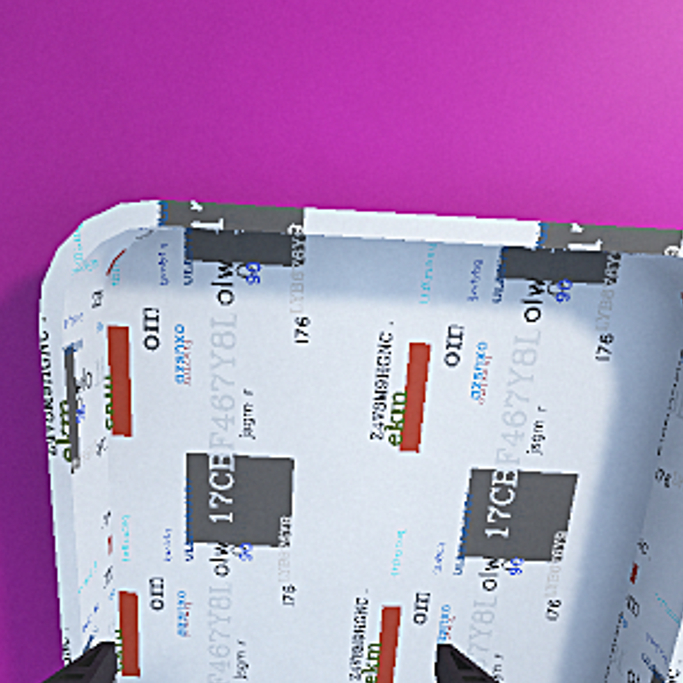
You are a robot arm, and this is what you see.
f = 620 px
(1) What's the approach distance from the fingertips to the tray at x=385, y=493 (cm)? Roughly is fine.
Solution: About 10 centimeters.
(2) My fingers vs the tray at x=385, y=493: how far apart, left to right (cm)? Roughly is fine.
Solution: Right: 4 centimeters.
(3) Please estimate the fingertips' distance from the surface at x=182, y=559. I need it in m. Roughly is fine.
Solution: About 0.11 meters.
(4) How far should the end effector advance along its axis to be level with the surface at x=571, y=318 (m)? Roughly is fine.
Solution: About 0.10 meters.
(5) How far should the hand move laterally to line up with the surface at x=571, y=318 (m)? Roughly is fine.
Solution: Right: 0.10 meters.
